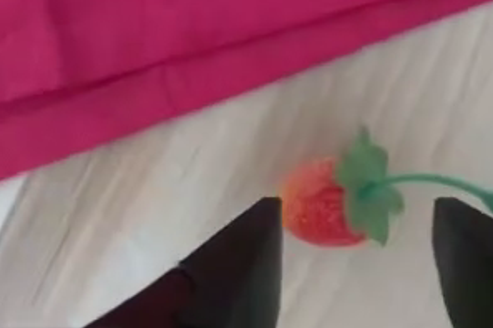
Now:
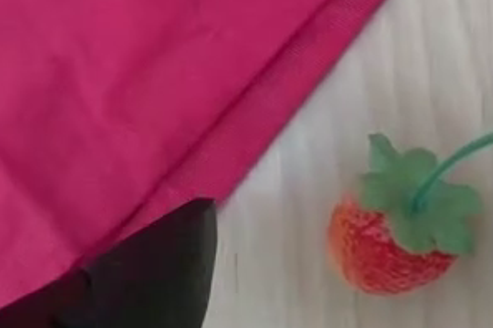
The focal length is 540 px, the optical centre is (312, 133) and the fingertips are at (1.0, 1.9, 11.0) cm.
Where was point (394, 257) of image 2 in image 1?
[331, 222]
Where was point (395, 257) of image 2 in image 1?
[332, 223]
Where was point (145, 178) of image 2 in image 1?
[156, 50]
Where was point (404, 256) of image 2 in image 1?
[339, 225]
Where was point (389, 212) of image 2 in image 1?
[346, 191]
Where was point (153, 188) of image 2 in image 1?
[159, 61]
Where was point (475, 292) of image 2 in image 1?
[357, 266]
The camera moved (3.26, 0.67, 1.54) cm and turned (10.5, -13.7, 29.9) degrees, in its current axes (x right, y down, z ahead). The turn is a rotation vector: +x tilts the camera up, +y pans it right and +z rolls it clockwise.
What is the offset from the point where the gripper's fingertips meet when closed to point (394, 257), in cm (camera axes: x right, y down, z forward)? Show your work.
Same point in image 1: (331, 222)
Lens distortion: small
Corrected for the turn = (331, 222) rotated by (-10.5, 13.7, -29.9) degrees = (536, 272)
Disparity in x = 536 − 394 = 142 px
Pixels from centre = 536 − 312 = 224 px
Depth = (focal length × move right − pixels from centre × move ahead) ÷ disparity = (540 × 3.26 − 224 × 1.54) ÷ 142 = (1760.4 − 344.96) ÷ 142 = 1415.44 ÷ 142 = 10.0 cm
Right of the camera = (x − centre x) × depth ÷ focal length = (394 − 312) × 10.0 ÷ 540 = 1.5 cm
Down from the camera = (y − centre y) × depth ÷ focal length = (257 − 133) × 10.0 ÷ 540 = 2.3 cm
From the fingertips = (right, down, depth) − fingertips = (1.5, 2.3, 10.0) − (1.0, 1.9, 11.0) = (0.5, 0.4, -1.0) cm
Would the fingertips close on that exact spot? yes
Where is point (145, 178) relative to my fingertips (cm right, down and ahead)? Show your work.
Same point in image 1: (156, 50)
Lens distortion: small
Corrected for the turn = (156, 50) rotated by (-10.5, 13.7, -29.9) degrees = (289, 200)
Disparity in x = 289 − 145 = 144 px
Pixels from centre = 289 − 312 = -23 px
Depth = (focal length × move right − pixels from centre × move ahead) ÷ disparity = (540 × 3.26 − (-23) × 1.54) ÷ 144 = (1760.4 − (-35.42)) ÷ 144 = 1795.82 ÷ 144 = 12.5 cm
Right of the camera = (x − centre x) × depth ÷ focal length = (145 − 312) × 12.5 ÷ 540 = -3.9 cm
Down from the camera = (y − centre y) × depth ÷ focal length = (178 − 133) × 12.5 ÷ 540 = 1.0 cm
From the fingertips = (right, down, depth) − fingertips = (-3.9, 1.0, 12.5) − (1.0, 1.9, 11.0) = (-4.9, -0.9, 1.5) cm
Would the fingertips close on that exact spot? no
